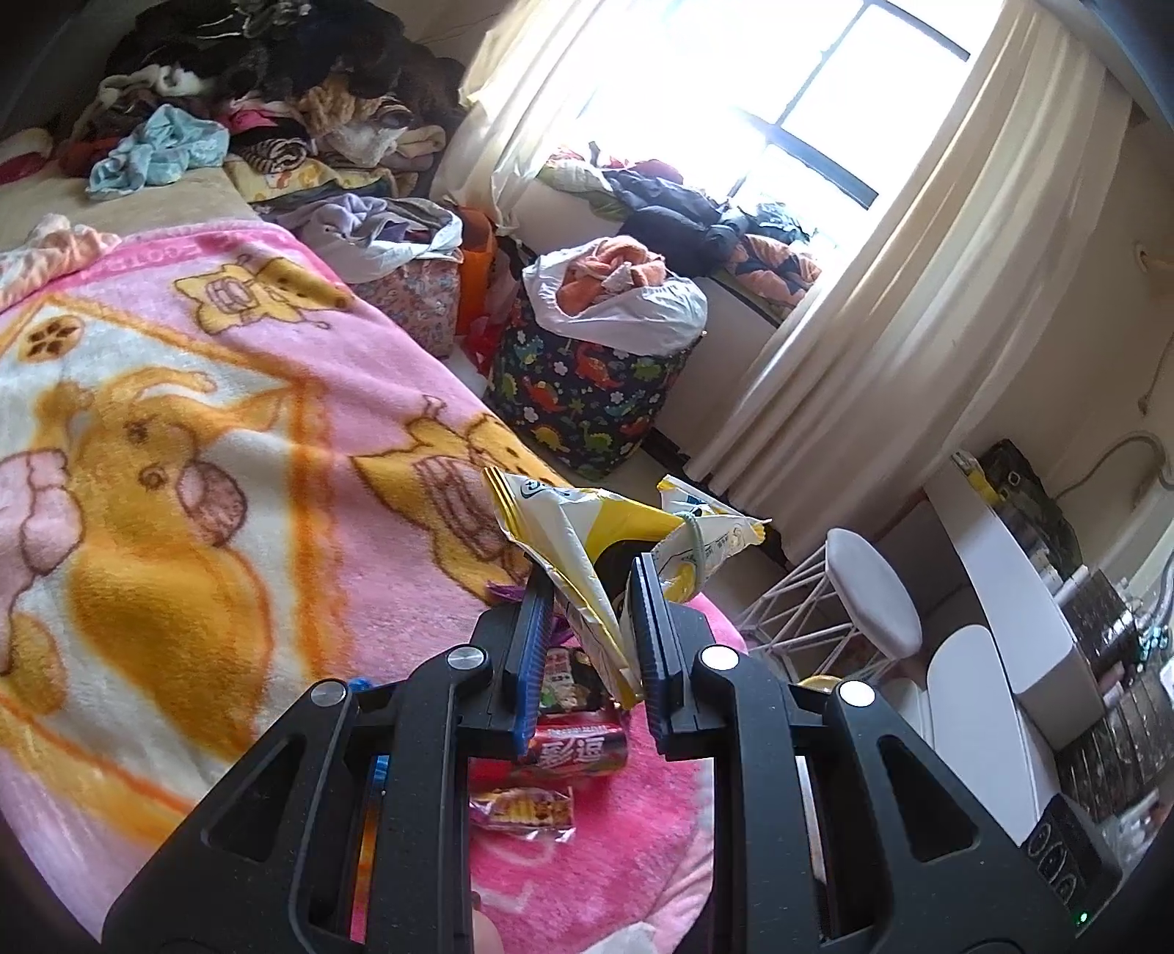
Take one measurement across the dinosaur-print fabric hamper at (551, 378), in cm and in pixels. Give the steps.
Actual span ≈ 49.9 cm
Opposite edges: (494, 357), (654, 418)
Apparent span = √((654 - 494)² + (418 - 357)²) = 171 px
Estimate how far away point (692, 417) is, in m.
1.474
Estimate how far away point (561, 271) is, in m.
1.103
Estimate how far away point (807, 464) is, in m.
1.313
